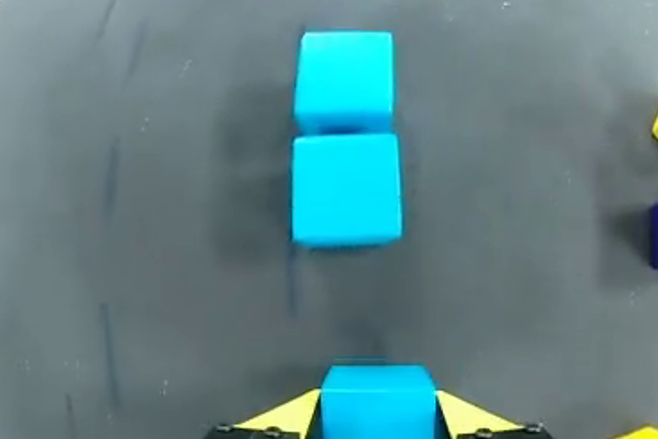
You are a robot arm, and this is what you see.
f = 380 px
The range from the camera to the blue cube at pixel (x=346, y=174) is 10 centimeters.
The blue cube at pixel (x=346, y=174) is roughly 3 centimeters across.
